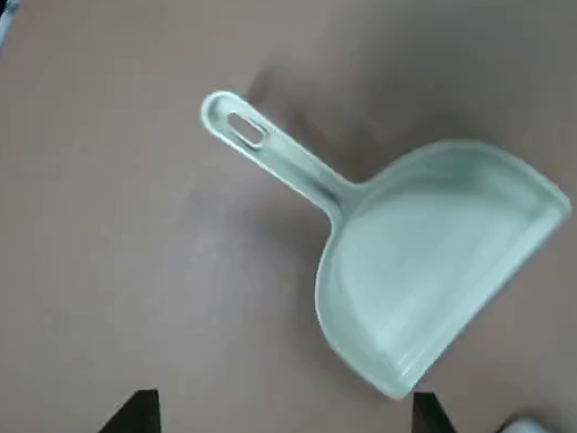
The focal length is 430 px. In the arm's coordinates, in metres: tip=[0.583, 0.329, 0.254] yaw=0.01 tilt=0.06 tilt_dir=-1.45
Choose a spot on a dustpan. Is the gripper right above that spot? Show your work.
Dustpan: pixel (432, 273)
Spot straight below the gripper: (305, 263)
Error right in the image ≈ 0.119 m
Error up in the image ≈ -0.009 m
Image right, in the arm's axes = (cos(yaw), sin(yaw)) = (cos(0.01), sin(0.01)) = (1.000, 0.010)
Image up, in the arm's axes = (-sin(yaw), cos(yaw)) = (-0.010, 1.000)
Move = error right × image right + error up × image up = 0.119 × (1.000, 0.010) + (-0.009) × (-0.010, 1.000) = (0.119, -0.008) m
New position = tip + move = (0.583, 0.329) + (0.119, -0.008) = (0.702, 0.321) m
Length of the move = √(0.119² + (-0.008)²) = 0.119 m
Lined up (within 0.02 m)? 0.119 ≥ 0.02, so no
